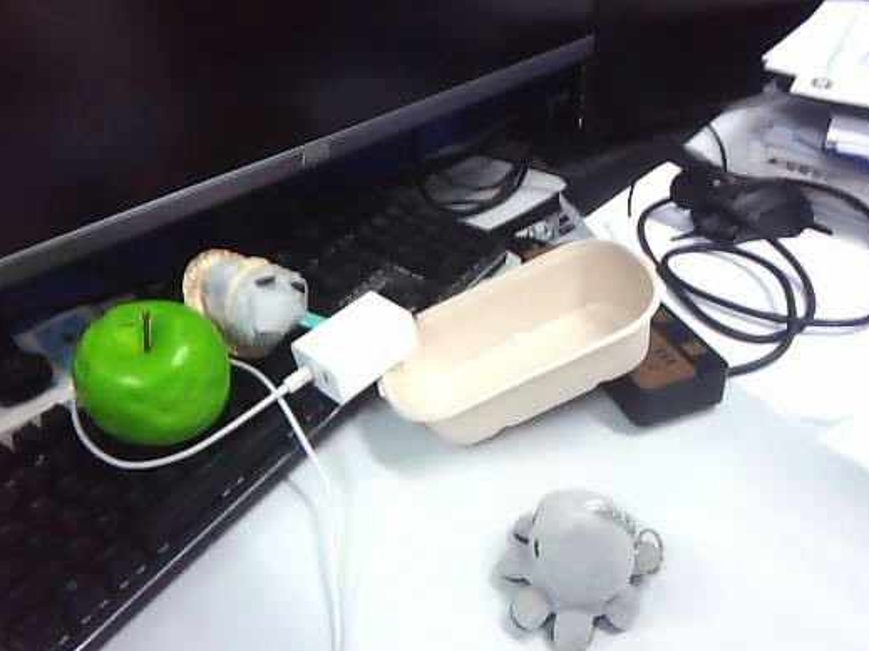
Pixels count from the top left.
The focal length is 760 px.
width across the octopus located at (578, 564):
8.3 centimetres.
